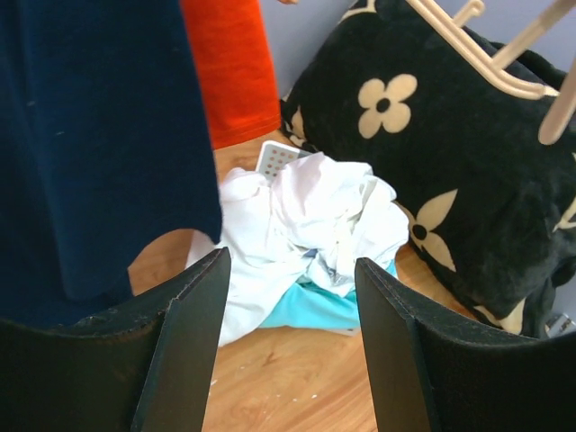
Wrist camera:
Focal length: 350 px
Which direction, left or right, would you tug the navy shirt at x=106, y=159 to get it farther from the middle of the image? left
If the camera pans left, will the navy shirt at x=106, y=159 drift toward the middle of the frame? yes
